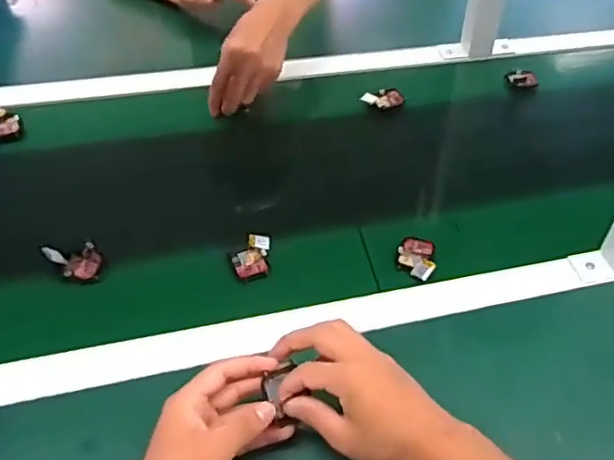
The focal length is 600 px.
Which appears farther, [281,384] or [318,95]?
[318,95]

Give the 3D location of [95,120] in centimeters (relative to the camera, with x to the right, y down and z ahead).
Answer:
(-26.5, -14.0, 81.6)

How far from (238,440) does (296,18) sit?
56.1 centimetres

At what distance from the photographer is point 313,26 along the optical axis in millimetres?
1117

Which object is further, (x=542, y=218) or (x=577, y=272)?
(x=542, y=218)

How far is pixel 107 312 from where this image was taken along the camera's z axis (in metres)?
0.580

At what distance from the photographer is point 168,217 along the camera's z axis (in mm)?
852

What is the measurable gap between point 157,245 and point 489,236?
0.449 metres

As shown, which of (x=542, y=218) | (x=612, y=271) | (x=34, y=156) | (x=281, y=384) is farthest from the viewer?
(x=34, y=156)

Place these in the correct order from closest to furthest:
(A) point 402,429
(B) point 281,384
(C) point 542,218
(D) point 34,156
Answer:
(A) point 402,429 < (B) point 281,384 < (C) point 542,218 < (D) point 34,156

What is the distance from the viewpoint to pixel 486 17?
835 millimetres

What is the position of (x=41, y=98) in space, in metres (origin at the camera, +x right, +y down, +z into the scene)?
(-0.330, -0.166, 0.814)

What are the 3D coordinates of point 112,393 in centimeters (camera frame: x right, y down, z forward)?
(-17.3, 15.0, 56.8)

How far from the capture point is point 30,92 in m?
0.817

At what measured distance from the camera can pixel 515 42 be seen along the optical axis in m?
0.879

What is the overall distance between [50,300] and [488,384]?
40.4 centimetres

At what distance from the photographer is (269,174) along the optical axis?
34.12 inches

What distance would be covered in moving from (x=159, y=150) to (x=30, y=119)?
0.502 ft

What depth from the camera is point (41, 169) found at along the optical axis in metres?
0.784

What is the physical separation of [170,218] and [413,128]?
0.358 m

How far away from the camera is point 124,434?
565 millimetres

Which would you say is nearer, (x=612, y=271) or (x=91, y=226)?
(x=612, y=271)

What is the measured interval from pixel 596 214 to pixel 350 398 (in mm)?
405
